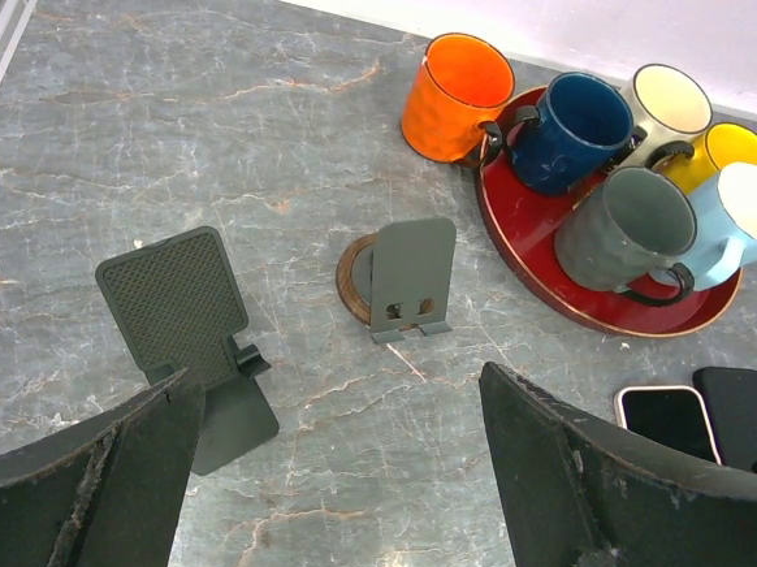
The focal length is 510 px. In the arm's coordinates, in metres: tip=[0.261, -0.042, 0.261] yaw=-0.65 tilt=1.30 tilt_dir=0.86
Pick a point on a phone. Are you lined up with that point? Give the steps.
Phone: at (664, 419)
Where the gripper would land if it went straight down: (274, 474)
Error right in the image ≈ 0.340 m
Error up in the image ≈ 0.053 m
Image right, in the arm's axes = (cos(yaw), sin(yaw)) = (cos(-0.65), sin(-0.65)) = (0.796, -0.605)
Image up, in the arm's axes = (-sin(yaw), cos(yaw)) = (0.605, 0.796)
Move = error right · image right + error up · image up = 0.340 · (0.796, -0.605) + 0.053 · (0.605, 0.796) = (0.303, -0.164) m
New position = tip + move = (0.261, -0.042) + (0.303, -0.164) = (0.564, -0.206) m
Length of the move = √(0.303² + (-0.164)²) = 0.345 m
Lined up (within 0.02 m)? 0.345 ≥ 0.02, so no
